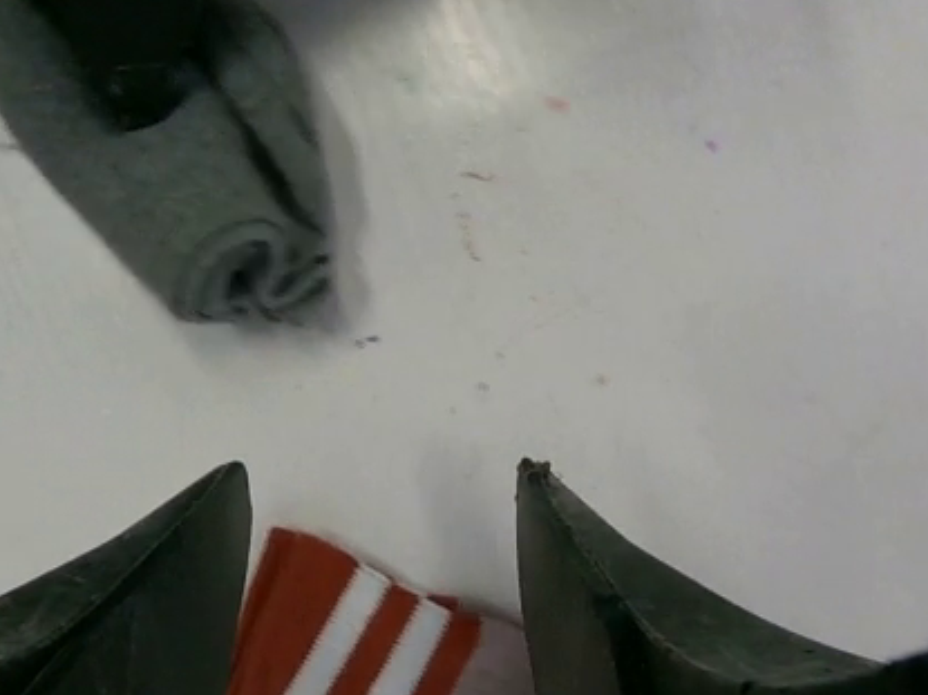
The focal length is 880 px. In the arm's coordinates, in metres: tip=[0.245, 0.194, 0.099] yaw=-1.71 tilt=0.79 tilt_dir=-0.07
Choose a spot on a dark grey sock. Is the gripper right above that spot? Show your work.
Dark grey sock: at (209, 197)
Spot straight below the gripper: (414, 418)
Offset right in the picture ≈ -0.045 m
Offset up in the picture ≈ 0.054 m
Picture right, in the arm's axes = (cos(yaw), sin(yaw)) = (cos(-1.71), sin(-1.71)) = (-0.139, -0.990)
Picture up, in the arm's axes = (-sin(yaw), cos(yaw)) = (0.990, -0.139)
Move = offset right × picture right + offset up × picture up = -0.045 × (-0.139, -0.990) + 0.054 × (0.990, -0.139) = (0.060, 0.037) m
Target = tip + move = (0.245, 0.194) + (0.060, 0.037) = (0.305, 0.231) m
Distance to move = √(0.060² + 0.037²) = 0.070 m
Lined up (within 0.02 m)? 0.070 ≥ 0.02, so no
